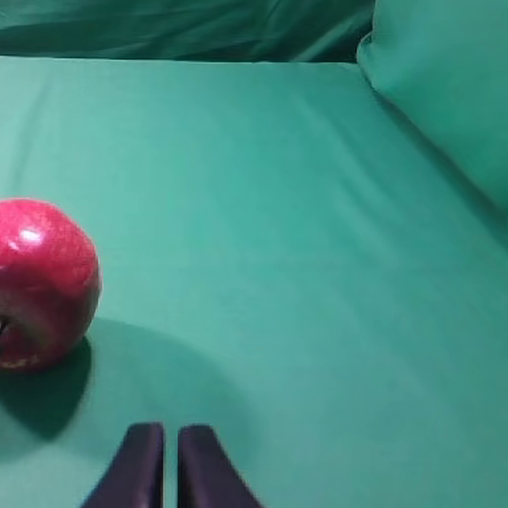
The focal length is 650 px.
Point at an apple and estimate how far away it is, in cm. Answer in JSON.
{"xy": [17, 283], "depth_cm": 27.4}
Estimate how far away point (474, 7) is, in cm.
43.5
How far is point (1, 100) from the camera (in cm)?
58.3
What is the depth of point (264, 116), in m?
0.56
